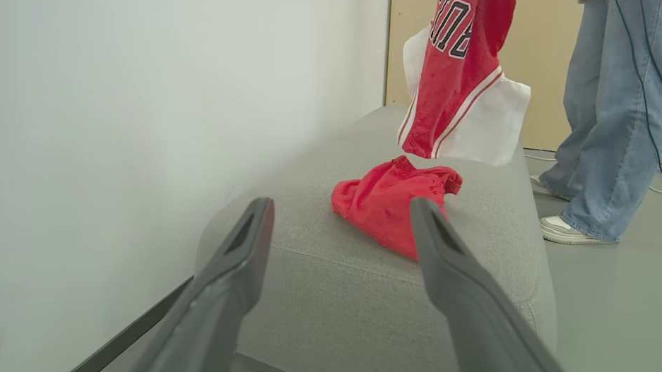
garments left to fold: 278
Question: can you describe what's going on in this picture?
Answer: a crumpled red cloth lies on a grey padded seat beside a white wall, with two dark gripper fingers in the foreground. a red sports jersey with white and black trim hangs in the air above it. someone in loose blue jeans and pale shoes stands on the right.

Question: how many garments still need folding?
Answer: there are 278 garments left to fold.

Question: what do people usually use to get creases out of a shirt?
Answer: an iron or a steamer

Question: how far is the surface at (x=421, y=3) from the surface at (x=548, y=54) in real life
Give it in centimetres.
Answer: 71.3 centimetres

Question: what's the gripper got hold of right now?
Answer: nothing, its fingers are open

Question: Could you tell me how far apart the surface at (x=622, y=257) and the seat at (x=320, y=296) really are (centimetres)?
Answer: 108.6 centimetres

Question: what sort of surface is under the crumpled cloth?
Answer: it's a grey, fabric-covered padded seat next to a white wall.

